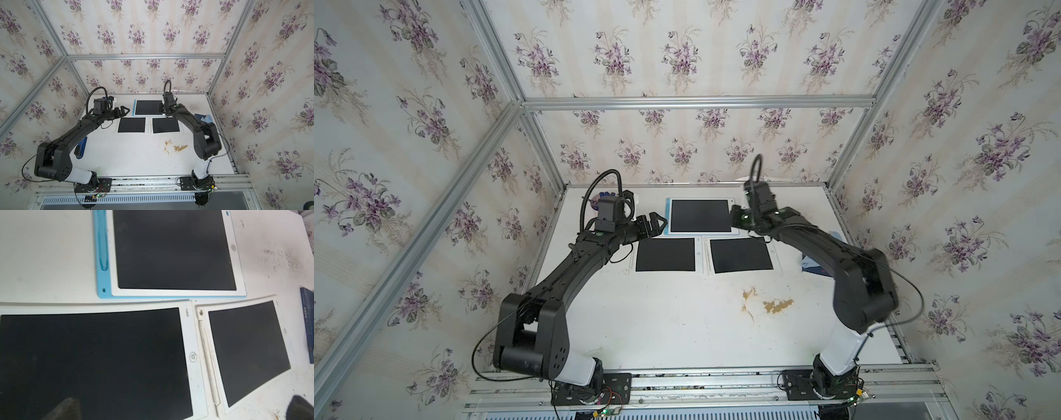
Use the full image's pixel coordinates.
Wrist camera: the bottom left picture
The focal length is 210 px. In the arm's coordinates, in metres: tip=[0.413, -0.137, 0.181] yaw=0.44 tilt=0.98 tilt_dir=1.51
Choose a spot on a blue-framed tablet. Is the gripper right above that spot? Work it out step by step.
Blue-framed tablet: pixel (169, 231)
Where the gripper would land: (91, 385)
Offset right in the picture ≈ 0.091 m
Offset up in the picture ≈ 0.212 m
Picture right, in the arm's axes = (cos(yaw), sin(yaw)) = (cos(0.44), sin(0.44)) = (0.905, 0.426)
Picture up, in the arm's axes = (-sin(yaw), cos(yaw)) = (-0.426, 0.905)
Move = offset right · picture right + offset up · picture up = 0.091 · (0.905, 0.426) + 0.212 · (-0.426, 0.905) = (-0.008, 0.231) m
Goal = tip + move = (0.413, -0.137) + (-0.008, 0.231) = (0.405, 0.094) m
Distance to move = √((-0.008)² + 0.231²) = 0.231 m
Lined up (within 0.02 m)? 0.231 ≥ 0.02, so no
